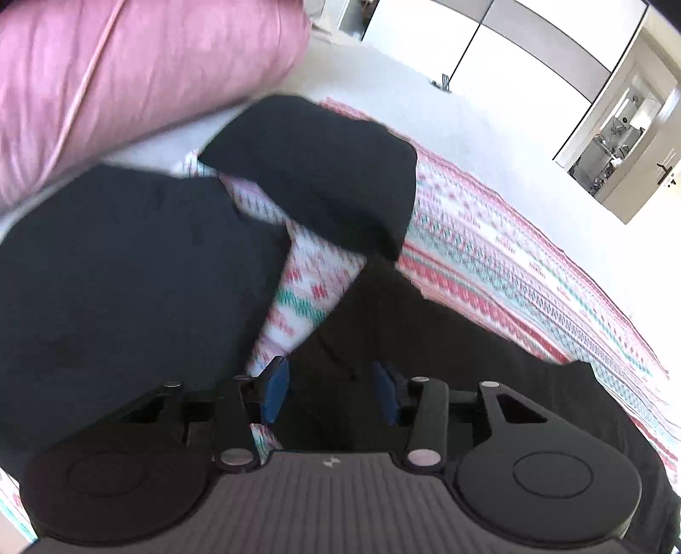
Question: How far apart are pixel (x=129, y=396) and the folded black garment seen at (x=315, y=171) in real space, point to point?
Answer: 25.5 centimetres

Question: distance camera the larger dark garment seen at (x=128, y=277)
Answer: Close to 19.7 centimetres.

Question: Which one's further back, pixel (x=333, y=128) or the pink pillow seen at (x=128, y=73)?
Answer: Pixel (x=333, y=128) is farther.

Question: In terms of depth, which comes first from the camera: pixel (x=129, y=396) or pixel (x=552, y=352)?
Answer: Pixel (x=129, y=396), it seems.

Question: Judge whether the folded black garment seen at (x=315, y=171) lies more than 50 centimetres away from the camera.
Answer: no

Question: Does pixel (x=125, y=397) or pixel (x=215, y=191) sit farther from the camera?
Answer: pixel (x=215, y=191)

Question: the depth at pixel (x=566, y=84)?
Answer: Around 124.9 centimetres.

